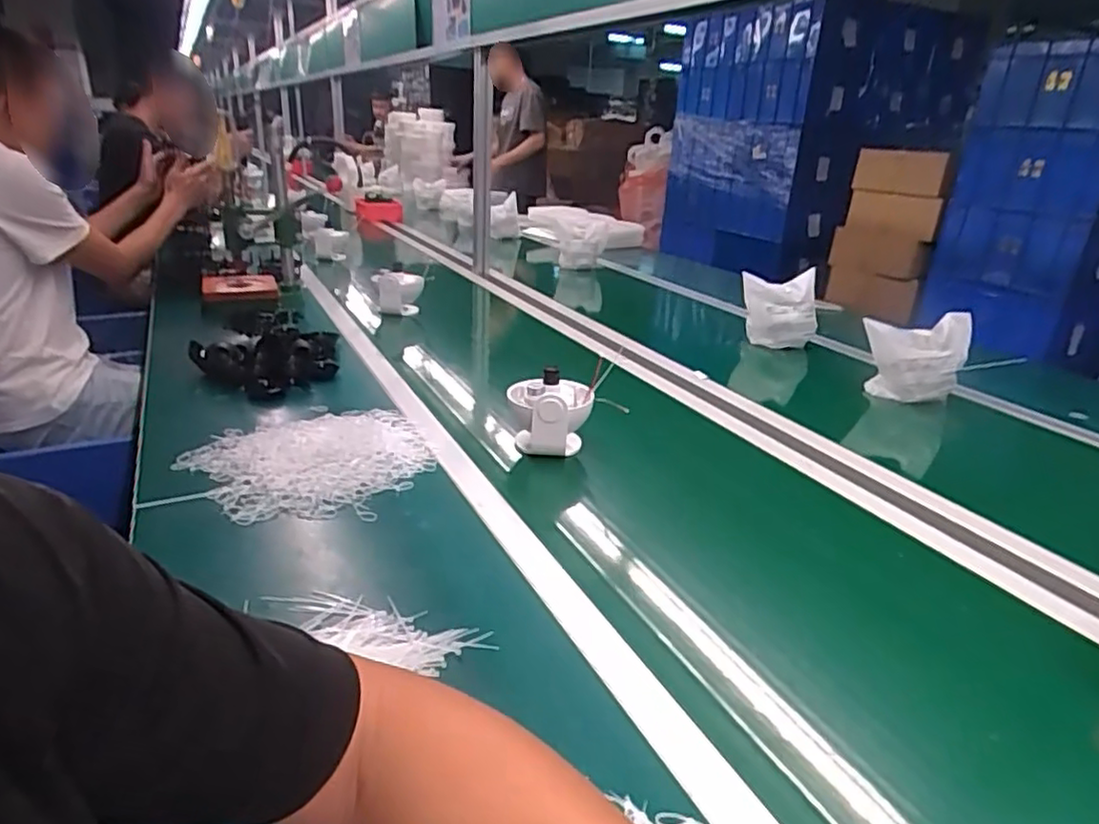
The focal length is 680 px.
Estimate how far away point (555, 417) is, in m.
0.894
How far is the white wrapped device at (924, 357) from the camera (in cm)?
120.2
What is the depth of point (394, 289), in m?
1.516
